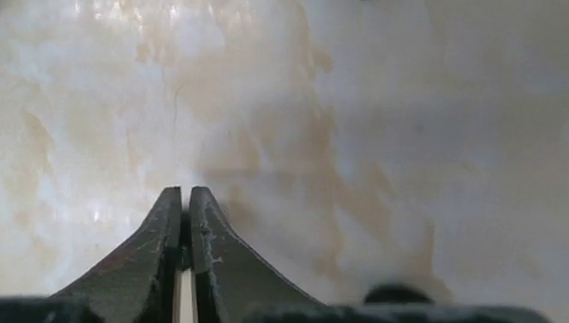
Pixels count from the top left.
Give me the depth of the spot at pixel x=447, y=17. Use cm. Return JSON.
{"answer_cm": 15.0}
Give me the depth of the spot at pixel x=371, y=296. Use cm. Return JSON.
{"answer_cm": 16.8}
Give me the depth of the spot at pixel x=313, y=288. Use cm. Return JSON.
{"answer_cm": 17.2}
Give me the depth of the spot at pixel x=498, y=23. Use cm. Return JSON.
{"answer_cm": 15.0}
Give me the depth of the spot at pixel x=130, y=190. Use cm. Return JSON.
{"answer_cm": 16.7}
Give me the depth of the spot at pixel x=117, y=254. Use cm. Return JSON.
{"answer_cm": 9.3}
